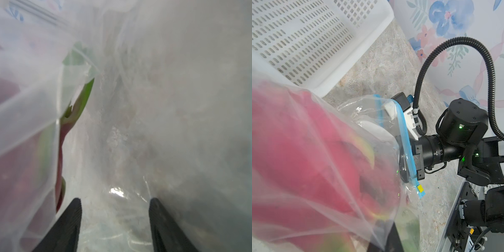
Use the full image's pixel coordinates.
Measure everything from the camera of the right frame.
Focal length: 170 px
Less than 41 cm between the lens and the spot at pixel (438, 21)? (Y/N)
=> N.
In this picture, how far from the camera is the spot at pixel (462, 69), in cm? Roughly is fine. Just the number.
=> 62
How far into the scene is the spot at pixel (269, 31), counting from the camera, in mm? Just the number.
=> 317
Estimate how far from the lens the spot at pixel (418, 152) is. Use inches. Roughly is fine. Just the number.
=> 12
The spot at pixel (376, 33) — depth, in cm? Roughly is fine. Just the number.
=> 34
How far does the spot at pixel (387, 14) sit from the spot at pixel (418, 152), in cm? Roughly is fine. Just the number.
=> 30
